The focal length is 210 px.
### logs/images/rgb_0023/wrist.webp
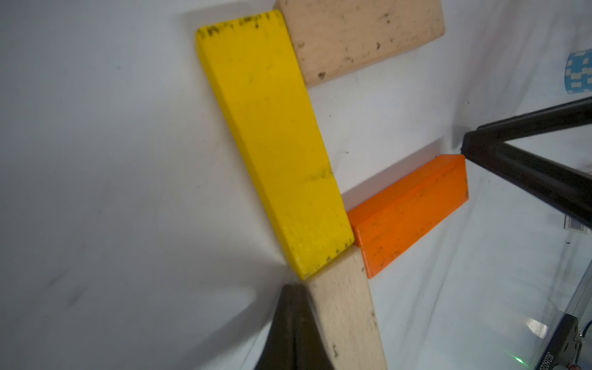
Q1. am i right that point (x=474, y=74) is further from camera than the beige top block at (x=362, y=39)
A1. yes

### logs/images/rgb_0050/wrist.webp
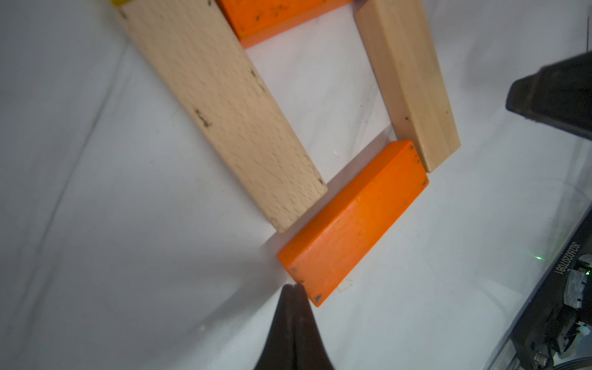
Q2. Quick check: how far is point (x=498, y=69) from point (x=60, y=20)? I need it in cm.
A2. around 23.9 cm

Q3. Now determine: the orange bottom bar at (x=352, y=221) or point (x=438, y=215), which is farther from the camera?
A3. point (x=438, y=215)

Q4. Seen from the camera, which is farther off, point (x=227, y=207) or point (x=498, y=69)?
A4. point (x=498, y=69)

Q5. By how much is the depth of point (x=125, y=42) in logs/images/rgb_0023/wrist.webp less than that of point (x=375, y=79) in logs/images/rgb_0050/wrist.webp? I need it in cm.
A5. 5.0 cm

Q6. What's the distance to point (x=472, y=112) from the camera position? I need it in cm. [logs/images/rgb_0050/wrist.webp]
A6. around 14.5 cm

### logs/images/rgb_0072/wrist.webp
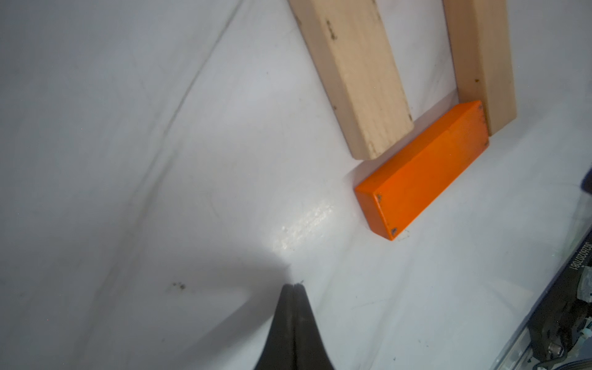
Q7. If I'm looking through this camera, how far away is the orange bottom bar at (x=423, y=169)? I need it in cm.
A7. around 10.6 cm

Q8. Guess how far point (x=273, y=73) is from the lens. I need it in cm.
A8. around 8.3 cm

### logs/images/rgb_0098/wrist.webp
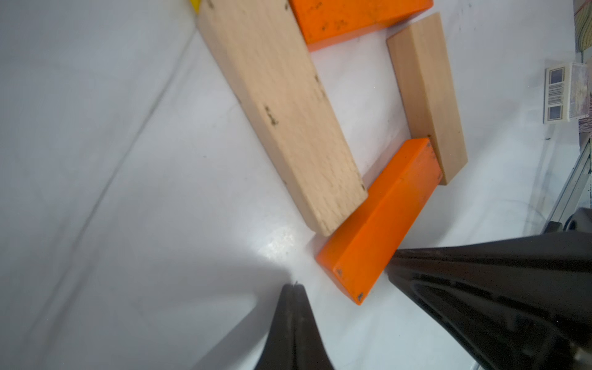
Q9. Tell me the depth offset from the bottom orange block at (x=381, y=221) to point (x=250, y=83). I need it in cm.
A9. around -3.7 cm

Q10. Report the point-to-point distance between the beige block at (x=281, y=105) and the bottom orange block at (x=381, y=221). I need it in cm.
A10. around 7.2 cm

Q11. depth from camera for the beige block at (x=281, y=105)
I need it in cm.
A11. around 7.2 cm

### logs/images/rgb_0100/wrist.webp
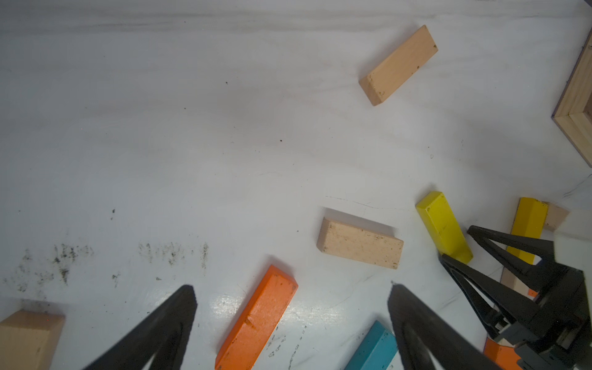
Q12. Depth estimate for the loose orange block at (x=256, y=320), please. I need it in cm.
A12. around 18.0 cm

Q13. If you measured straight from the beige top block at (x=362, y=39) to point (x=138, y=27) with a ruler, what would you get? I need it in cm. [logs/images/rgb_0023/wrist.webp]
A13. around 7.7 cm

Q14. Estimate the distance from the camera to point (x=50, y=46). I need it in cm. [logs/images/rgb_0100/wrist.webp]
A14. around 14.7 cm

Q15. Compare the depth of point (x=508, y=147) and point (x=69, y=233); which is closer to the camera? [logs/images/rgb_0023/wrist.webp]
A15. point (x=69, y=233)

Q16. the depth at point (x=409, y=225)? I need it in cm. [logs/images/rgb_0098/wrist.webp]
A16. around 11.5 cm

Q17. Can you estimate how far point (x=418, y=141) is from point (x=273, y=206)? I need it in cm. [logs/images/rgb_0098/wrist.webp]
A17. around 9.1 cm

